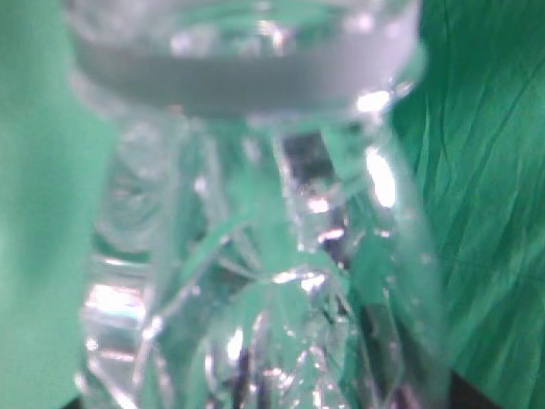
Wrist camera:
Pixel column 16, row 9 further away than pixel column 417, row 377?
yes
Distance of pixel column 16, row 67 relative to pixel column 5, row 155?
1.0 inches
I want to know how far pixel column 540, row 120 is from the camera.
14.9 inches
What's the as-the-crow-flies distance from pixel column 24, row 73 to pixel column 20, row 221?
1.8 inches
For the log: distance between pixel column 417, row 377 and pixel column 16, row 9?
5.5 inches
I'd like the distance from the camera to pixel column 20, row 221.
6.4 inches
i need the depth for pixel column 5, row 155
6.0 inches
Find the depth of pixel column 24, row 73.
5.9 inches
